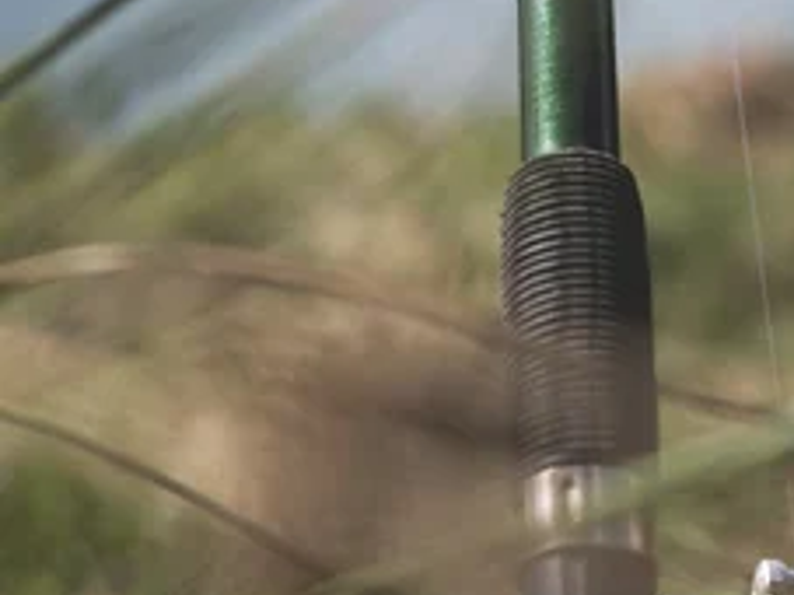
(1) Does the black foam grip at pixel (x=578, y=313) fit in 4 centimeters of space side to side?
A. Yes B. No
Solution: A
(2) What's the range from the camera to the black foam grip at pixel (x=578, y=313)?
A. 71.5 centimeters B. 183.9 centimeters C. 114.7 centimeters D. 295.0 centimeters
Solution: A
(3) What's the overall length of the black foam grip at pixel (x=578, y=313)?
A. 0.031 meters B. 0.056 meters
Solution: B
